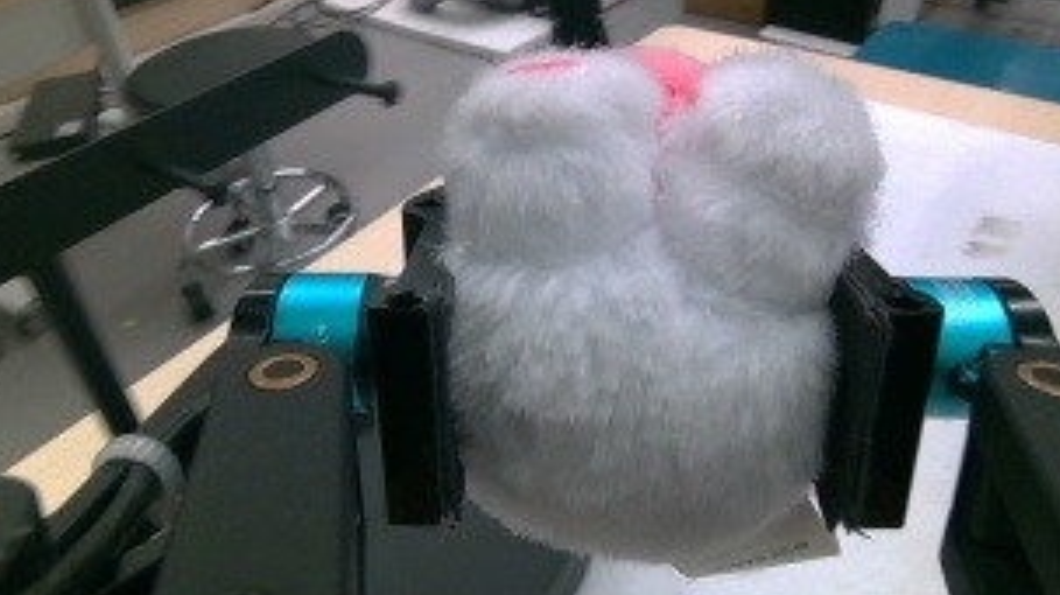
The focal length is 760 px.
Is the plush near column 662, row 180 small enough across to fit a 80 millimetres opening? (yes/no)
yes
How long is the plush near column 662, row 180 in actual size?
57 millimetres
